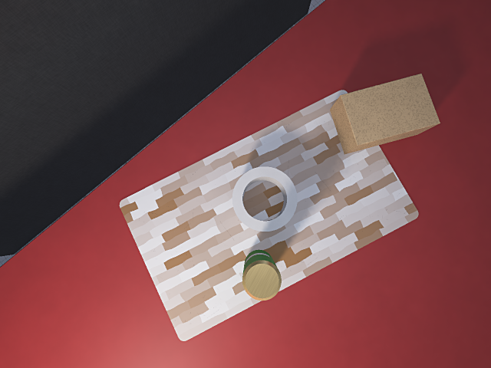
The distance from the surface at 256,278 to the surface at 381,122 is 329 mm.
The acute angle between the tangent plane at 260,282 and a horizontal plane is 0 deg.
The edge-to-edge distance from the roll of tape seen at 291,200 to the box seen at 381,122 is 122 mm.
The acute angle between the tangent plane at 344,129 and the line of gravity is 0 deg.
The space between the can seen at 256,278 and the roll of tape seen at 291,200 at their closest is 35 mm.
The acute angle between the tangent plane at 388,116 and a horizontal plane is 0 deg.
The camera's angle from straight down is 7 deg.
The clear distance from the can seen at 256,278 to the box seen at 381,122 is 235 mm.
